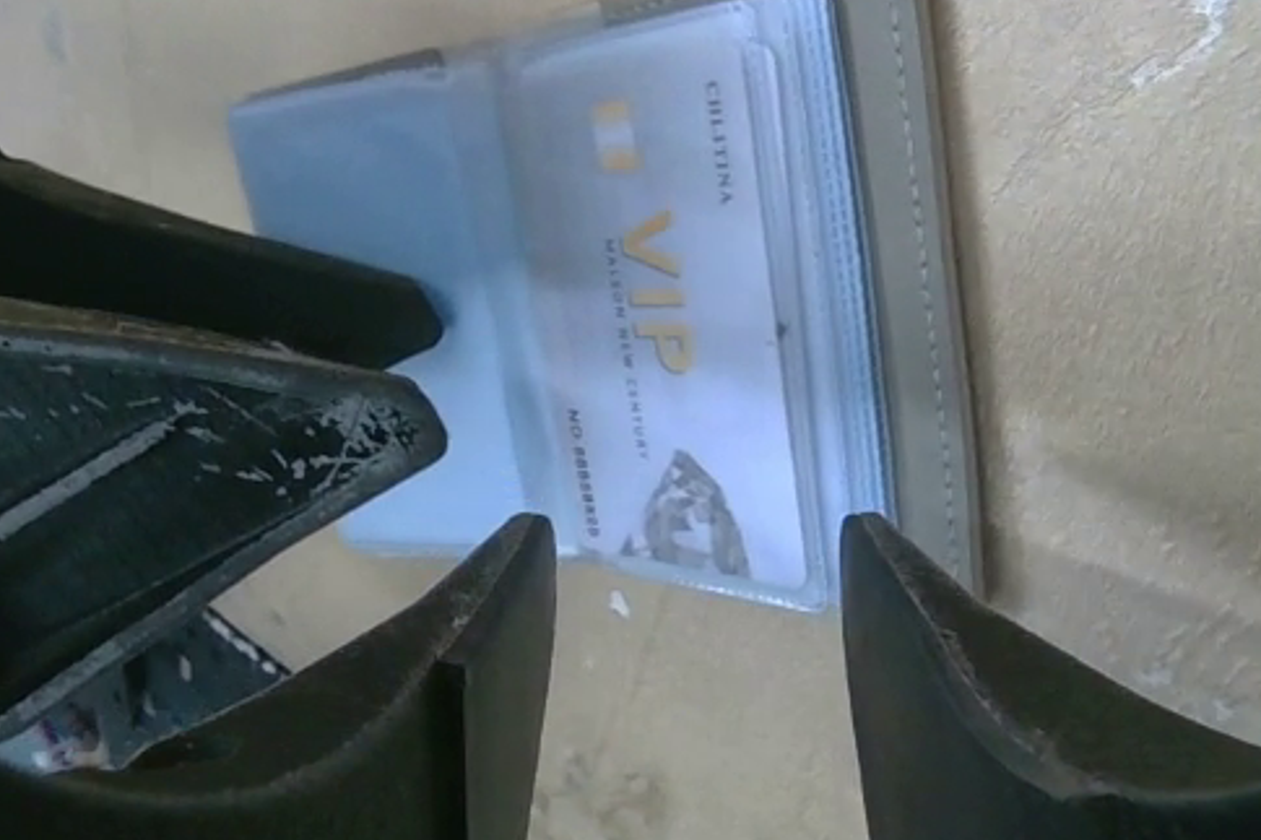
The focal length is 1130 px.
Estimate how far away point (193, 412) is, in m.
0.153
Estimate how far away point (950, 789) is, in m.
0.081
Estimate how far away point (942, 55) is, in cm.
15.4
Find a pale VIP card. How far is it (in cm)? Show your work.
Location: (643, 204)
Edge pixels: (643, 26), (677, 566)
Apparent size = √((677 - 643)² + (566 - 26)²) = 541 px
Actual size ≈ 9.0 cm
Depth = focal length × actual size / apparent size = 1130 × 9.0 / 541 = 18.8 cm
